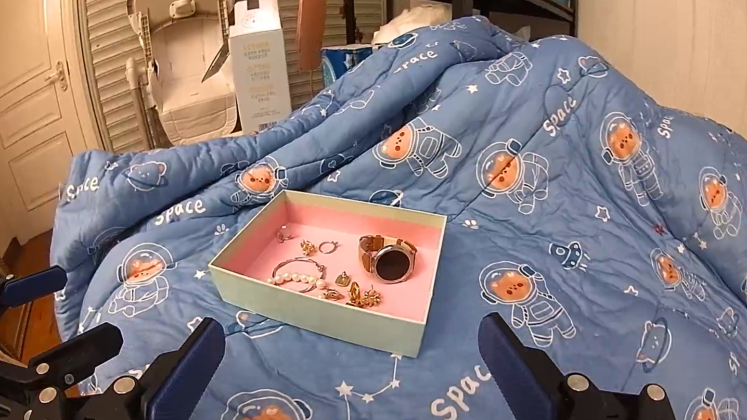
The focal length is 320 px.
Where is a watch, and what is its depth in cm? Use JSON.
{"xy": [388, 259], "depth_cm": 30.7}
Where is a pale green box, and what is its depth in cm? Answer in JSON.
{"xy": [348, 322], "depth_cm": 24.5}
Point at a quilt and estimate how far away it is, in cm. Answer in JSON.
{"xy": [608, 219], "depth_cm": 33.5}
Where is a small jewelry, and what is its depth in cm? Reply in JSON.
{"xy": [310, 285], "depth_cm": 32.1}
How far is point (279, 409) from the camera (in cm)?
20.6
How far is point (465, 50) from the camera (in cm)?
45.3
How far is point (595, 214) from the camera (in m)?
0.344
